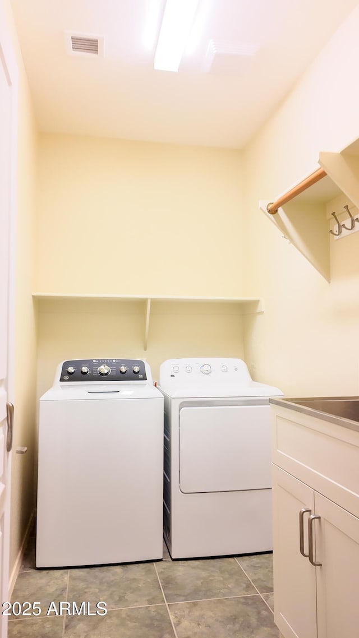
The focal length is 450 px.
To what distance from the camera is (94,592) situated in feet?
6.64

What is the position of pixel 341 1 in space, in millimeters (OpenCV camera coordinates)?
(702, -1371, 1941)

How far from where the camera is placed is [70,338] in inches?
123

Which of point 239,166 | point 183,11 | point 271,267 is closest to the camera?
point 183,11

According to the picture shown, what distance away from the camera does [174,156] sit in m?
3.32

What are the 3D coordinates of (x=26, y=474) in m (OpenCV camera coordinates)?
(-0.88, 0.89, 2.59)

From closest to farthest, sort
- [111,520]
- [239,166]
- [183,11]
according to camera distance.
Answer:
[183,11] → [111,520] → [239,166]

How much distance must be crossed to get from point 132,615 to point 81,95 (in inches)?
107

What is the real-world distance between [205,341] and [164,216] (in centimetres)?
97

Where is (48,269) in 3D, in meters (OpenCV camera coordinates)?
(-0.90, -0.34, 3.10)

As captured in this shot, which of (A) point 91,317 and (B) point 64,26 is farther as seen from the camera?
(A) point 91,317

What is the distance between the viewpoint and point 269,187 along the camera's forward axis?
9.57 ft

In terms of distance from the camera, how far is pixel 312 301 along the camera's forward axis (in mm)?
2338

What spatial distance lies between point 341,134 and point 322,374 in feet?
3.73

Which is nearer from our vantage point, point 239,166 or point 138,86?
point 138,86

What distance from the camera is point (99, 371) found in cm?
272

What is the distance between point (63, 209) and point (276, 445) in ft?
7.37

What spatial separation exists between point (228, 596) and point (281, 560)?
0.56 metres

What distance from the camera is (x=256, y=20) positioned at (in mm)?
2064

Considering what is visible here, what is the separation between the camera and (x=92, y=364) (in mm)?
2738

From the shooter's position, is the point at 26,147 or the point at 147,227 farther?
the point at 147,227

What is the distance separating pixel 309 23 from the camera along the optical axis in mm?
2080

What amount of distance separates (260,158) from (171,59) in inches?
40.1
